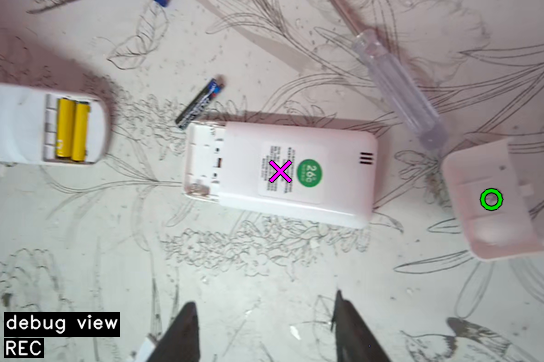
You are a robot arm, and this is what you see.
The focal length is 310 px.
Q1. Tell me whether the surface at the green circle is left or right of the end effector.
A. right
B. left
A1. A

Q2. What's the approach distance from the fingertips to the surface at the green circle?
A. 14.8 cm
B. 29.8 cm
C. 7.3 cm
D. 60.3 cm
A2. C

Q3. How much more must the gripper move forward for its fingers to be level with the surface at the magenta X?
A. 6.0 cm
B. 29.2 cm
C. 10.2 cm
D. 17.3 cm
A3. C

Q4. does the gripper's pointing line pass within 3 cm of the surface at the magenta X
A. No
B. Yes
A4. B

